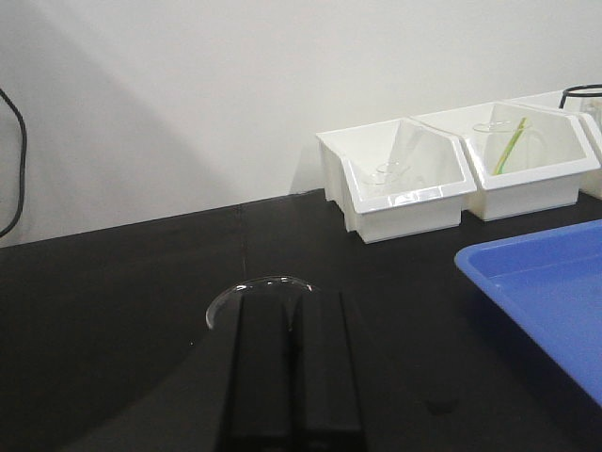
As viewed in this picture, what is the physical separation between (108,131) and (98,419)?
51.0 centimetres

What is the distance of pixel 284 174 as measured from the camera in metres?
0.830

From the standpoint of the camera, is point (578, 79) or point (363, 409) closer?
point (363, 409)

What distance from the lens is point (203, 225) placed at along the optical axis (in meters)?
0.755

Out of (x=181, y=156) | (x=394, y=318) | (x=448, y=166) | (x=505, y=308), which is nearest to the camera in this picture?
(x=505, y=308)

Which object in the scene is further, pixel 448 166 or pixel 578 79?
pixel 578 79

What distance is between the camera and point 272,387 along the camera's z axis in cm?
8.1

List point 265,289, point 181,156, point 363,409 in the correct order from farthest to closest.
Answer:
point 181,156, point 265,289, point 363,409

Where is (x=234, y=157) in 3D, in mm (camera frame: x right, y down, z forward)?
(-102, -87, 808)

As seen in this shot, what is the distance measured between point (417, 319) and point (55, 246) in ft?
1.977

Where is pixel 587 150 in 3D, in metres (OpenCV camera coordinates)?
(0.368, -0.072, 0.585)

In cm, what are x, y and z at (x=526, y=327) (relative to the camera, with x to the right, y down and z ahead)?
(17.8, 9.2, 35.8)

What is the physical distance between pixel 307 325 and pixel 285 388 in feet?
0.055

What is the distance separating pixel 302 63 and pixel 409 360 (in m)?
0.537

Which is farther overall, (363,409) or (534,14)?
(534,14)

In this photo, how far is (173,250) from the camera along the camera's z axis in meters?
0.680

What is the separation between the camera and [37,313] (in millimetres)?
564

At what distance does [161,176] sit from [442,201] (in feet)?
1.547

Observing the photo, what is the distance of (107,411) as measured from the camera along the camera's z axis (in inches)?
15.23

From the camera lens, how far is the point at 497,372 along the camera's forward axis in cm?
36.2

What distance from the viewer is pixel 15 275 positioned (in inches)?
26.73

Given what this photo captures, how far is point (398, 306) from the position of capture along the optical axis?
463 mm

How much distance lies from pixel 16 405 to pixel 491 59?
2.736 ft
